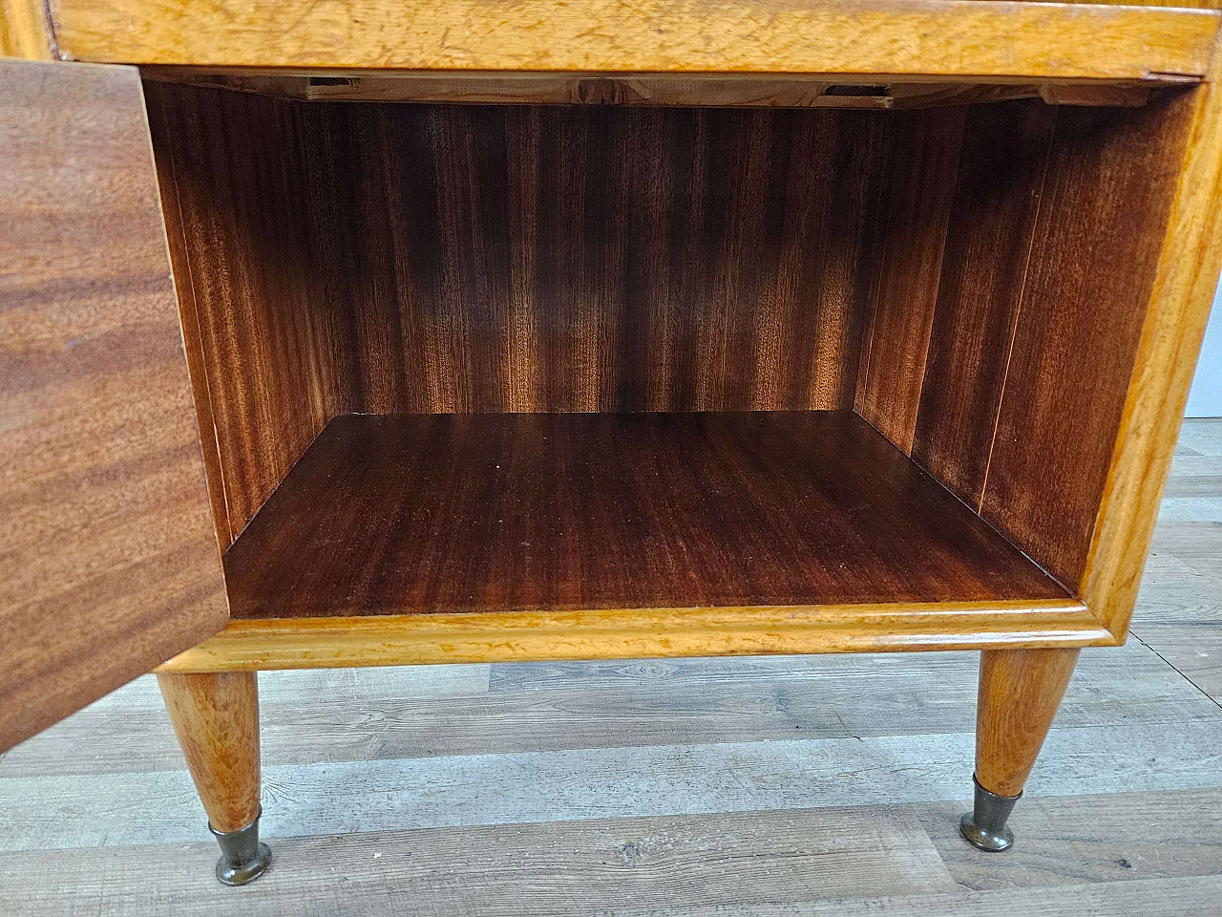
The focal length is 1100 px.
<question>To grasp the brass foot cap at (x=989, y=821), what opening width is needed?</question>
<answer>About 3cm.</answer>
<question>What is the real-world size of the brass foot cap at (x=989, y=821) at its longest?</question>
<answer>About 5cm.</answer>
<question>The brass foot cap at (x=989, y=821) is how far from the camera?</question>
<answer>About 69cm.</answer>
